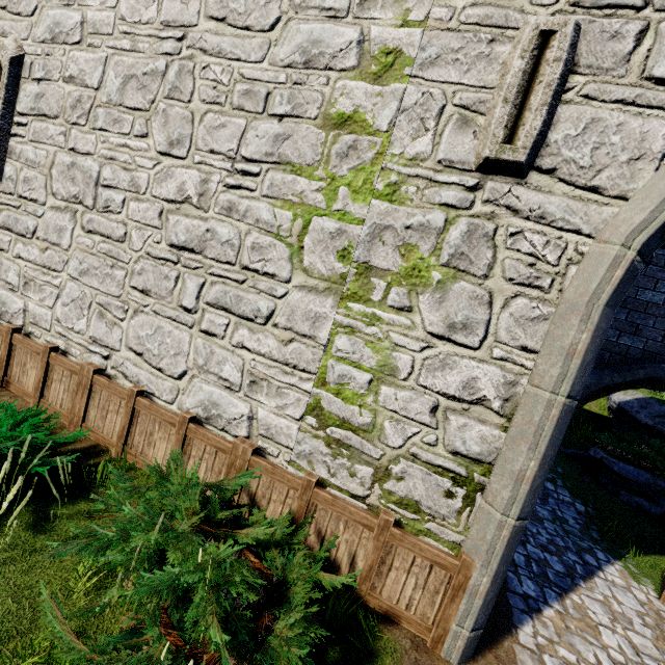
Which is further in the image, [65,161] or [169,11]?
[65,161]

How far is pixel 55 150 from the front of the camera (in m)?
5.78

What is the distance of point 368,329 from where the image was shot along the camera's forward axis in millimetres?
4059

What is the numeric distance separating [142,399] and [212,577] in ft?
10.7

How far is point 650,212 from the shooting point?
298 centimetres

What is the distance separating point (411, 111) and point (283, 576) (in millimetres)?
5099

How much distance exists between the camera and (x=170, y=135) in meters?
4.99

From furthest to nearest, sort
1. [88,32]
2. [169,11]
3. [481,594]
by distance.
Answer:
[88,32], [169,11], [481,594]

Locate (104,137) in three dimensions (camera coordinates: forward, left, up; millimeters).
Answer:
(5414, 3714, 3172)

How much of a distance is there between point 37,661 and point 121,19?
8053 millimetres

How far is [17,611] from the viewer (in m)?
2.87

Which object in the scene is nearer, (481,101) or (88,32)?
(481,101)

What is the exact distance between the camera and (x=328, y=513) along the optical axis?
410 centimetres

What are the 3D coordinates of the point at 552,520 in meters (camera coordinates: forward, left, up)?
(7.56, -5.00, -4.27)

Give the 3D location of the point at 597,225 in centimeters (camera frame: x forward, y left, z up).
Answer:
(331, -264, 106)

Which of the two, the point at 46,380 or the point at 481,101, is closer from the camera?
the point at 481,101

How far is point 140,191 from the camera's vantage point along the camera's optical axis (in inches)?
204

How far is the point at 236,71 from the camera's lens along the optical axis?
4617mm

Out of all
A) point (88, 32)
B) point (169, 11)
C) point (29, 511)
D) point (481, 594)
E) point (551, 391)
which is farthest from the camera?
point (88, 32)

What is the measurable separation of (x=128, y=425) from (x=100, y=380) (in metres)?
0.89

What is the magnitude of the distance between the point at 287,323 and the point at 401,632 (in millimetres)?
3843

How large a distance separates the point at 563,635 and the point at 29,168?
11.2m

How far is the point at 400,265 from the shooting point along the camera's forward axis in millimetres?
3926
